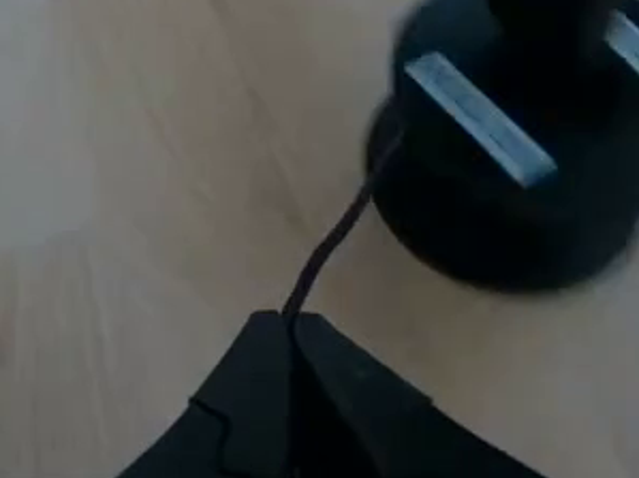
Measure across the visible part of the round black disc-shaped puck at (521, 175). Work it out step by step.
True span: about 5.0 cm
Edge pixels: (470, 283), (572, 69)
Span in the image = sqrt((572 - 470)^2 + (283 - 69)^2) = 237 px
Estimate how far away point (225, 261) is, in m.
0.159
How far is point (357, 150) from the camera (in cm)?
17.3
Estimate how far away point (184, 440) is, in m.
0.065
